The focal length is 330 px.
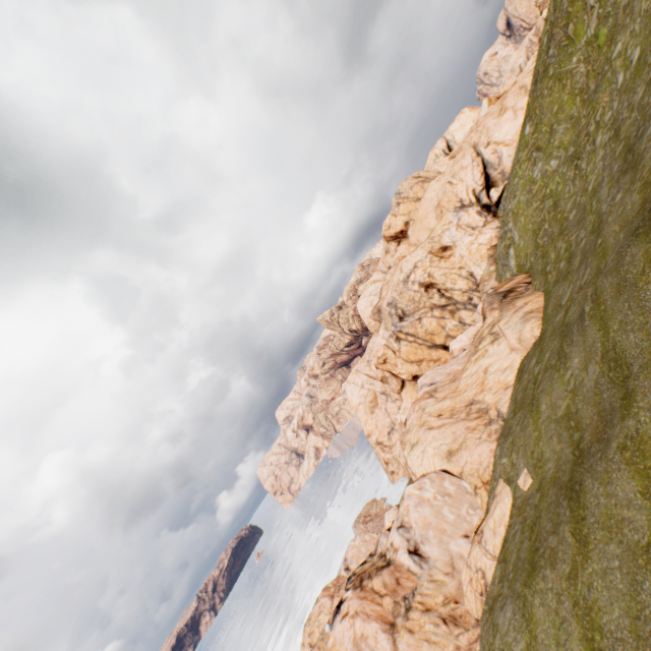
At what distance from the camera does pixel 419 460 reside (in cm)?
2616

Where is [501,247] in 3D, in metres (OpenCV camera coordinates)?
(19.43, -8.57, 35.84)

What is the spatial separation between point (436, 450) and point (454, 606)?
10221 mm

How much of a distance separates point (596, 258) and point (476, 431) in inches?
528

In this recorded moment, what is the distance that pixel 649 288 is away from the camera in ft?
29.6

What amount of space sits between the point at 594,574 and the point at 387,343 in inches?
1781

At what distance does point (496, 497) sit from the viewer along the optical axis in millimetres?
17734

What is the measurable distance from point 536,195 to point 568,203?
5865 millimetres

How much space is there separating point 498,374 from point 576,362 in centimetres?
1239

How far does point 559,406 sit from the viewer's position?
14094 millimetres

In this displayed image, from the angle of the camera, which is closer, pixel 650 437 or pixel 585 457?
pixel 650 437

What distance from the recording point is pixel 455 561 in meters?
17.2

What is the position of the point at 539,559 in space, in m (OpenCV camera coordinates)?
(7.50, 8.21, 11.40)

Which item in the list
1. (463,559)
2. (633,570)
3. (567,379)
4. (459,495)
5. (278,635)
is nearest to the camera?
(633,570)

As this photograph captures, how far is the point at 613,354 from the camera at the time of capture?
10.5 meters

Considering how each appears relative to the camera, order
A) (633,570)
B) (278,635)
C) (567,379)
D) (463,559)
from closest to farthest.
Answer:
(633,570)
(567,379)
(463,559)
(278,635)

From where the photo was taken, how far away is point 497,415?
22625 mm

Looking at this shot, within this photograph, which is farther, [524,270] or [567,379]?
[524,270]

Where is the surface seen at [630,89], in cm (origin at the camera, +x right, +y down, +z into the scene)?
(1787, -1387, 1909)

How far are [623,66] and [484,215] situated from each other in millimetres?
25466

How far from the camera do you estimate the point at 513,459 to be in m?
17.7

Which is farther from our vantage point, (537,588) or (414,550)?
(414,550)

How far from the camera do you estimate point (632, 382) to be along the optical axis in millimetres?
9297
